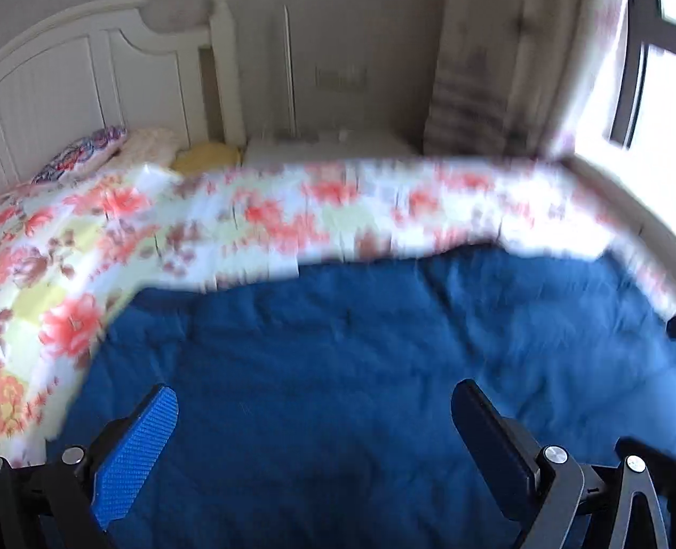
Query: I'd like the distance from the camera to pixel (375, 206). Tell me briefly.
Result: Roughly 39.2 centimeters from the viewpoint.
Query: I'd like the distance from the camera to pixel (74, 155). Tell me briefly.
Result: Roughly 66.7 centimeters from the viewpoint.
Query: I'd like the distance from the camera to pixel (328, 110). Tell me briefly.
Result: Roughly 107.4 centimeters from the viewpoint.
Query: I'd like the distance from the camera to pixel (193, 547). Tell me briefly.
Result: Roughly 9.4 centimeters from the viewpoint.
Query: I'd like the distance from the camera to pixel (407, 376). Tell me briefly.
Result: Roughly 15.9 centimeters from the viewpoint.
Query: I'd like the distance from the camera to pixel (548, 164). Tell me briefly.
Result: Roughly 54.8 centimeters from the viewpoint.
